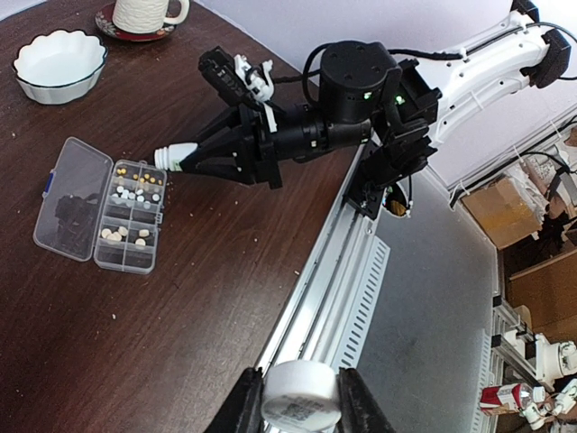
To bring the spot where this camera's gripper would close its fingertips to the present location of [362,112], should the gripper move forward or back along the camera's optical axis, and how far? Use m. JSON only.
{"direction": "forward", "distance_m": 0.160}

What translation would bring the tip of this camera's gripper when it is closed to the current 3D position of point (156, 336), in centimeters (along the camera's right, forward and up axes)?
(-14.4, 17.8, -6.0)

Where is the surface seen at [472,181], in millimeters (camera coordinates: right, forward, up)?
(445, 678, 110)

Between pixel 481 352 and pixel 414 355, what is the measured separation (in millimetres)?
245

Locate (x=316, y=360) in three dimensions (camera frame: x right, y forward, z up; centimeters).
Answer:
(2.4, 34.9, -16.6)

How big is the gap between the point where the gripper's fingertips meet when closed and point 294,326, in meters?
0.271

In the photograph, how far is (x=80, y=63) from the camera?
331mm

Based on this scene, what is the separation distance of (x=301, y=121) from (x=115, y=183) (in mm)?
214

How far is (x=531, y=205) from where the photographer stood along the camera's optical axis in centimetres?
63.7

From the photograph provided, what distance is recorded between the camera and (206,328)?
0.302m

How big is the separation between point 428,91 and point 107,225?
367mm

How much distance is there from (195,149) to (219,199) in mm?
90

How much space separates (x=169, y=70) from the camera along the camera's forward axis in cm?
42.6

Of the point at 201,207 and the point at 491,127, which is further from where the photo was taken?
the point at 491,127

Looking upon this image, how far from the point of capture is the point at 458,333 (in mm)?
515

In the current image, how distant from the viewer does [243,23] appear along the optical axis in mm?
629

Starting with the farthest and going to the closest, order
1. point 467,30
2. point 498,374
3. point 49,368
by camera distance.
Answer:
point 498,374 → point 467,30 → point 49,368

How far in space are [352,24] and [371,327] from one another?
593 mm

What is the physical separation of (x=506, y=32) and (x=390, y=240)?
0.376 meters

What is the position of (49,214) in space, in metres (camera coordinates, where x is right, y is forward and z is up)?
(-0.238, 0.224, 0.011)

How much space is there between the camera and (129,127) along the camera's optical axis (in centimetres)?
35.0

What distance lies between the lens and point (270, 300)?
0.356m

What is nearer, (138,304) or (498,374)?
(138,304)

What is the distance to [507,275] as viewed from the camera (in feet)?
8.048

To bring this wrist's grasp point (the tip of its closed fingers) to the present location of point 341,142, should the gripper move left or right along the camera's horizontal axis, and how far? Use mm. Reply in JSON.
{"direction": "right", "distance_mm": 44}

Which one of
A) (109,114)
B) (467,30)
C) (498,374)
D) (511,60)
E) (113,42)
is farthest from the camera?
(498,374)

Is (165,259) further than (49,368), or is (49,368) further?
(165,259)
